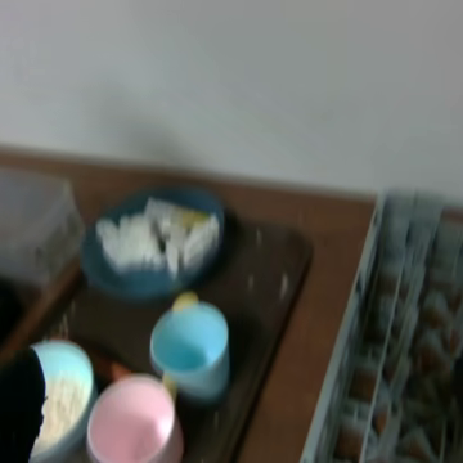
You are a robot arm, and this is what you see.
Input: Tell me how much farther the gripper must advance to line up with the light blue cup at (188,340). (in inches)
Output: It's 11.1 in.
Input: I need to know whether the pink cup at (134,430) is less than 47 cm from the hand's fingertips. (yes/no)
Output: yes
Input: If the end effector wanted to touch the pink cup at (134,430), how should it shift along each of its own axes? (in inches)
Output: It's 4.2 in left, 11.1 in down and 8.6 in forward.
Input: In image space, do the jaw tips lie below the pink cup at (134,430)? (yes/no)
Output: No.
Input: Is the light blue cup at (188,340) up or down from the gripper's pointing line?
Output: Move down.
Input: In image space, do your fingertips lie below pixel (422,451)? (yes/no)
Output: No.
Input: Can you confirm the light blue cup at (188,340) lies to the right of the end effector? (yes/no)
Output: no
